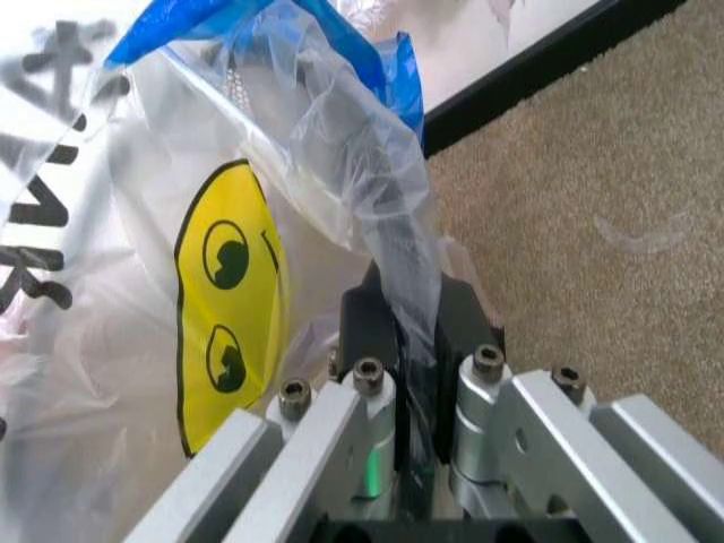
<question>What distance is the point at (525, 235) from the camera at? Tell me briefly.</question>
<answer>Approximately 0.394m.</answer>
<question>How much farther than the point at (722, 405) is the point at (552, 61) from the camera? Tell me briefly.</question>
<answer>Close to 0.131m.</answer>
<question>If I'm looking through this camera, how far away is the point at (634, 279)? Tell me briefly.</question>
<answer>Estimated at 0.328m.</answer>
